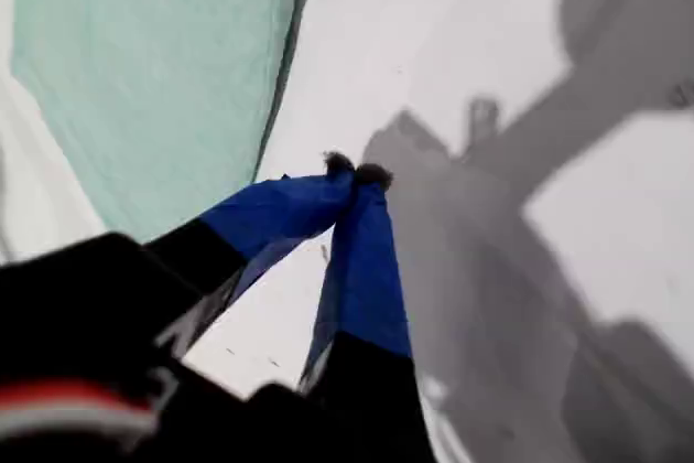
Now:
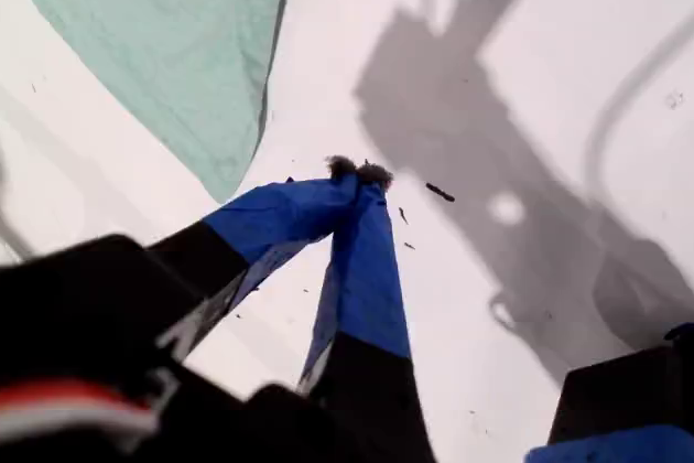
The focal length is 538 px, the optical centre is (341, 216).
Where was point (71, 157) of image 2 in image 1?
[51, 173]
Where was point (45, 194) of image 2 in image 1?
[33, 211]
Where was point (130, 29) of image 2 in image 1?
[93, 38]
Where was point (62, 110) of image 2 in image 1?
[46, 125]
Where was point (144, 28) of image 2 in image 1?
[103, 36]
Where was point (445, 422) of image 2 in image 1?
out of view
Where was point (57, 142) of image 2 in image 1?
[43, 158]
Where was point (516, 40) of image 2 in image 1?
[430, 32]
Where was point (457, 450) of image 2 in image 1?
out of view
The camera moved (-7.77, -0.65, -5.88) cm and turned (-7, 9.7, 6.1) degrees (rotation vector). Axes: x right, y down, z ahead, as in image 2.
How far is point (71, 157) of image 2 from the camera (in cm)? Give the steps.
Same point in image 1: (51, 173)
Lens distortion: small
With the camera's turn undone = (51, 173) rotated by (7, -9.7, -6.1) degrees = (-93, 137)
Parallax in x = -93 - 71 = -164 px
Pixels from centre = -93 - 341 = -434 px
Depth = (focal length × move right - pixels from centre × move ahead) / parallax = (538 × (-7.77) - (-434) × (-5.88)) / (-164) = (-4180.26 - 2551.92) / (-164) = -6732.18 / (-164) = 41.0 cm
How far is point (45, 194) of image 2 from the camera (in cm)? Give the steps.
Same point in image 1: (33, 211)
Lens distortion: small
With the camera's turn undone = (33, 211) rotated by (7, -9.7, -6.1) degrees = (-107, 183)
Parallax in x = -107 - 45 = -152 px
Pixels from centre = -107 - 341 = -448 px
Depth = (focal length × move right - pixels from centre × move ahead) / parallax = (538 × (-7.77) - (-448) × (-5.88)) / (-152) = (-4180.26 - 2634.24) / (-152) = -6814.5 / (-152) = 44.8 cm
